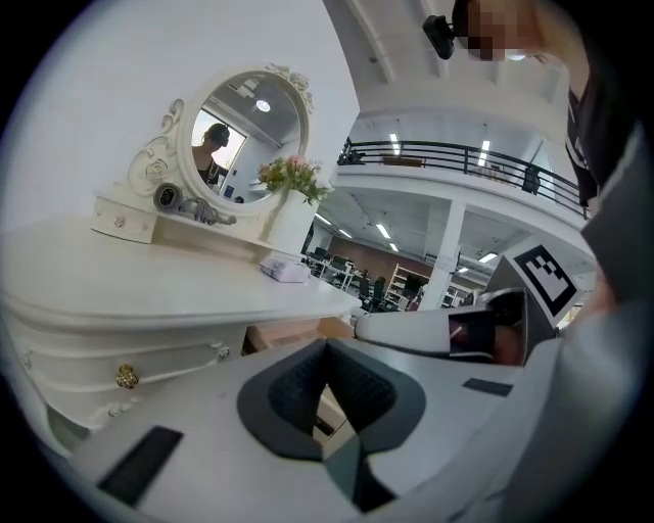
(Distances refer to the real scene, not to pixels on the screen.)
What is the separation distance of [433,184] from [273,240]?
8.710 feet

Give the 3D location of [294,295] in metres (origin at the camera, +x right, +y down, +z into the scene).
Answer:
(-0.081, 0.103, 0.398)

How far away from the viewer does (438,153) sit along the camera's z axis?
2245 mm

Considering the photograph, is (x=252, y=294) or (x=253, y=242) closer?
(x=252, y=294)

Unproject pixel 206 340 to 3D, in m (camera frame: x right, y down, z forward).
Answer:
(-0.182, 0.129, 0.184)

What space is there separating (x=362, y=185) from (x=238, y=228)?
278.7 centimetres

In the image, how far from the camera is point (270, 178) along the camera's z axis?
62.0 cm

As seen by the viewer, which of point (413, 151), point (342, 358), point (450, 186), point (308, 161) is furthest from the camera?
point (413, 151)

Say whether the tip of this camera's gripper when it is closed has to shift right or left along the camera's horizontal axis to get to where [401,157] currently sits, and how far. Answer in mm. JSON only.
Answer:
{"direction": "right", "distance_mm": 1552}

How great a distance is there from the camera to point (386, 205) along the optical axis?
3397 millimetres

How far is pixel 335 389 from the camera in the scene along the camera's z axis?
88 mm

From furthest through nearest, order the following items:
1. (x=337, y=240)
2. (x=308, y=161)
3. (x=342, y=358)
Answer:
(x=337, y=240) > (x=308, y=161) > (x=342, y=358)

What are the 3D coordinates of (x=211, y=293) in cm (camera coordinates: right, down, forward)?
(-19.7, 6.3, 22.5)

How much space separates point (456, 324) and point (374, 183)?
119.64 inches

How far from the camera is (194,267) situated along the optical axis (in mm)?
289

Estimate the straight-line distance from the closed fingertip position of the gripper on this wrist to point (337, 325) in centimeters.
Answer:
42.9

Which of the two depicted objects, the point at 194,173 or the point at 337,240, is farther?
the point at 337,240

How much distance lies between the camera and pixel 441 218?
8.616 ft

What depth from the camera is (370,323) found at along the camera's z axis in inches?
4.47

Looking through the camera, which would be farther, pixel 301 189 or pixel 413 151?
pixel 413 151

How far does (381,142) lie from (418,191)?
1.673 meters

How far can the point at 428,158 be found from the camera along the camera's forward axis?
7.527 ft

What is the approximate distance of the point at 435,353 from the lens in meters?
0.074

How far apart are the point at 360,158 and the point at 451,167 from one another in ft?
6.596

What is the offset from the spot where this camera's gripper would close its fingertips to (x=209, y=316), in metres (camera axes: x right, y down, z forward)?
(-0.165, 0.027, 0.063)

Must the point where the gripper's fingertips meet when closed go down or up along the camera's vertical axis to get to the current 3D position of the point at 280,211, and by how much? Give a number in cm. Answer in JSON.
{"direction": "up", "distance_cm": 23.6}

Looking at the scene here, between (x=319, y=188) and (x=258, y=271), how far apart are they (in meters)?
0.396
